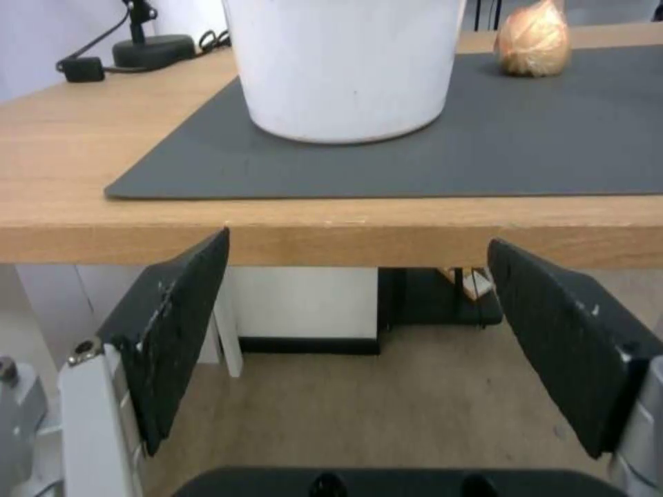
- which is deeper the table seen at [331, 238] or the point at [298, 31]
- the point at [298, 31]
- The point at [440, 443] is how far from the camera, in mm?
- 931 mm
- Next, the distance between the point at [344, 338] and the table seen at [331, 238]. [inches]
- 39.0 in
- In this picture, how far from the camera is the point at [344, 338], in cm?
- 116.4 cm
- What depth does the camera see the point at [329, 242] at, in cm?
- 20.3 cm
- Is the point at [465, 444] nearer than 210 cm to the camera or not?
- yes
